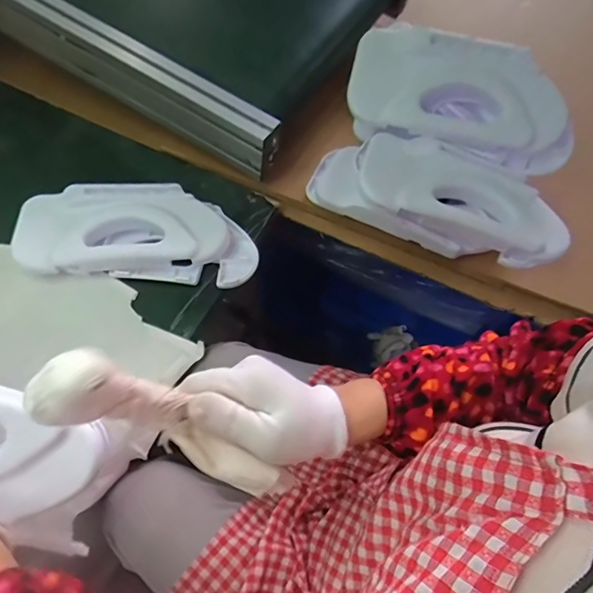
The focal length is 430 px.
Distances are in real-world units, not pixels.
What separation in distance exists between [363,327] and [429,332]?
0.469 ft

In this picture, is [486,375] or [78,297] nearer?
[486,375]

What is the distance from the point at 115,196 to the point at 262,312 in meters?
0.467

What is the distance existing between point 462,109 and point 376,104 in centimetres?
11.6

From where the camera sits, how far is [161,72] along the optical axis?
0.549m

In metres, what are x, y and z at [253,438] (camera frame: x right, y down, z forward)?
(-0.027, 0.089, 0.267)

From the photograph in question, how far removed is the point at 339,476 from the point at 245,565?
0.124 metres

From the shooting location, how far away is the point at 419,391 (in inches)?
12.67

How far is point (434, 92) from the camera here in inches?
19.73

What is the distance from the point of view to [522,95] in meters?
0.508

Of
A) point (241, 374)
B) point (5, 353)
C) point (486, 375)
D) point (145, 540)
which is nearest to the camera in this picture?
point (241, 374)

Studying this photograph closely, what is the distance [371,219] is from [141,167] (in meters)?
0.350

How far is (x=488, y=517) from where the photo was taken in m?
0.216

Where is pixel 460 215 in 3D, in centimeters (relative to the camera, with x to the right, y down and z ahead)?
(18.9, -9.4, 49.0)

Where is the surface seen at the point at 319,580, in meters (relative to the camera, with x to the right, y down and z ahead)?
(0.021, 0.269, 0.403)

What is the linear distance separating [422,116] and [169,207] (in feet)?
1.087

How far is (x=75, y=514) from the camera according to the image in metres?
0.424

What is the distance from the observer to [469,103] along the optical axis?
53.1cm

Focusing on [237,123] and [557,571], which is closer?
[557,571]

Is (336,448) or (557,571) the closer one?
(557,571)

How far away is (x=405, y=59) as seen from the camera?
506 millimetres

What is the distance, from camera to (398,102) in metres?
0.519

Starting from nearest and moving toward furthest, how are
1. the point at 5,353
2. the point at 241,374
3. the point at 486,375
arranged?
the point at 241,374, the point at 486,375, the point at 5,353
